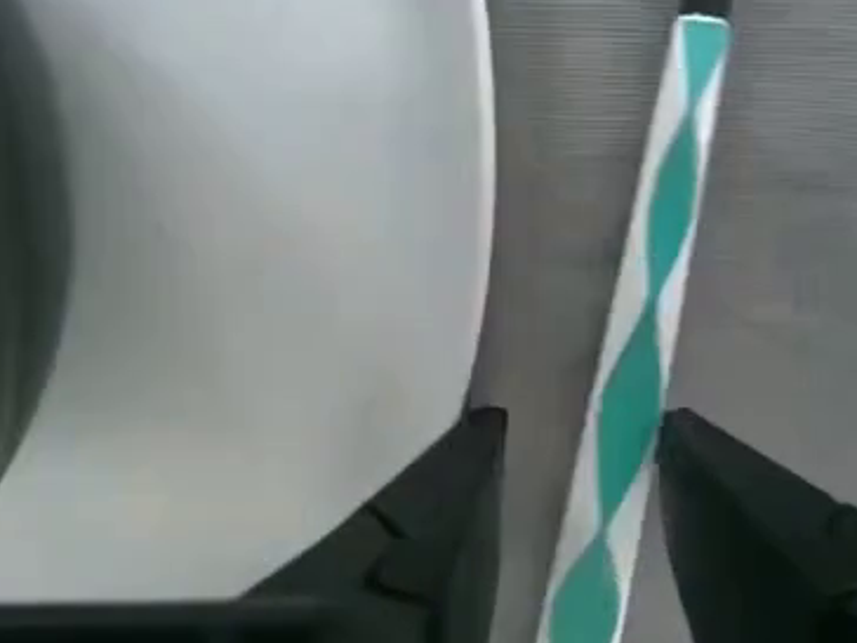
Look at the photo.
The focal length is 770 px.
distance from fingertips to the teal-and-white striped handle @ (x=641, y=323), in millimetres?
Approx. 19 millimetres.
